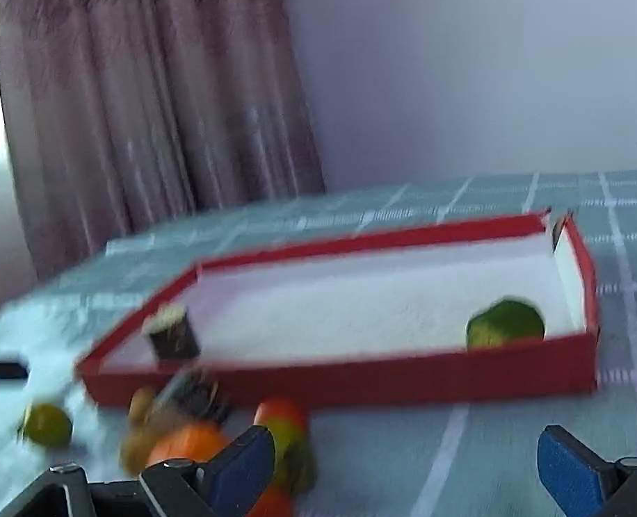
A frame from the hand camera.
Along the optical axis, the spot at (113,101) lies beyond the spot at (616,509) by 39 inches.
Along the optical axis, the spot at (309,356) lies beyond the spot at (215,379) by 2 inches.
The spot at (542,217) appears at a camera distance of 15 inches.
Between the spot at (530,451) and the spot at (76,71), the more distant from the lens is the spot at (76,71).
